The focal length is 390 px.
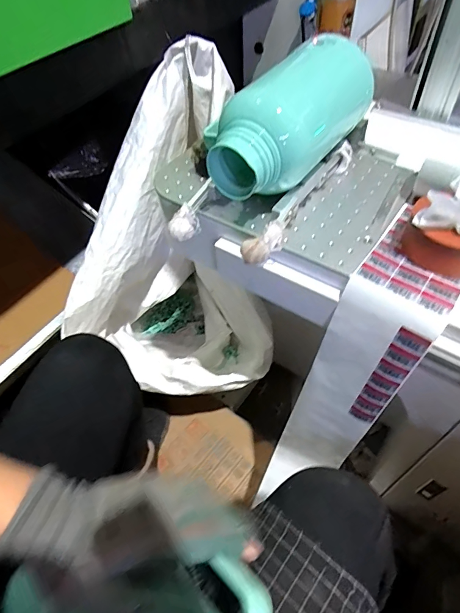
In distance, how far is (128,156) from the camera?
791 millimetres

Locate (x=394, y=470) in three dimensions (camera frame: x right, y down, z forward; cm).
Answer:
(29.5, 29.5, 69.1)

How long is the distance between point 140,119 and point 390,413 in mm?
882

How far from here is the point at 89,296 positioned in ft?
2.555

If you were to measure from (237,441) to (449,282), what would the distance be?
0.608m

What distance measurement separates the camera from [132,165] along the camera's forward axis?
0.784m

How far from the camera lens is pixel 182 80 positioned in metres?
0.821

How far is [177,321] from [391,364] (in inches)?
33.05

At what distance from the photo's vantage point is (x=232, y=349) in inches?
39.59

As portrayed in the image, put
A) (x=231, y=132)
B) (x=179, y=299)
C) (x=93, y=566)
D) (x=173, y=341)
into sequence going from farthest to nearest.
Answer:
1. (x=179, y=299)
2. (x=173, y=341)
3. (x=231, y=132)
4. (x=93, y=566)

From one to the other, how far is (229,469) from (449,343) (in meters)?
0.590

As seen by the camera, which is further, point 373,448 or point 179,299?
point 179,299

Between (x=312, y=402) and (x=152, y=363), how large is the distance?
14.27 inches

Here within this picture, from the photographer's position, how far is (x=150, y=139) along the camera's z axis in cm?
78.6

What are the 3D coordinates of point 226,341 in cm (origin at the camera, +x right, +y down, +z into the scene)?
(-0.9, 9.2, 99.6)

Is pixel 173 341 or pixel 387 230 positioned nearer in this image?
pixel 387 230

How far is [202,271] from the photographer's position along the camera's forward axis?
952 mm

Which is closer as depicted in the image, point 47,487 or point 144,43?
point 47,487

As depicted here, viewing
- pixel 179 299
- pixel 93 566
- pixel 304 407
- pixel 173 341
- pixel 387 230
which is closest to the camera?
pixel 93 566

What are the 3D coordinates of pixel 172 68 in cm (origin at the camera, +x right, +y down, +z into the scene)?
(-12.0, -49.5, 80.8)

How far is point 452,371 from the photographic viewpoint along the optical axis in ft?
1.438

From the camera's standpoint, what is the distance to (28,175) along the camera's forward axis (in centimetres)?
84.1

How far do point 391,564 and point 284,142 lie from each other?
458mm
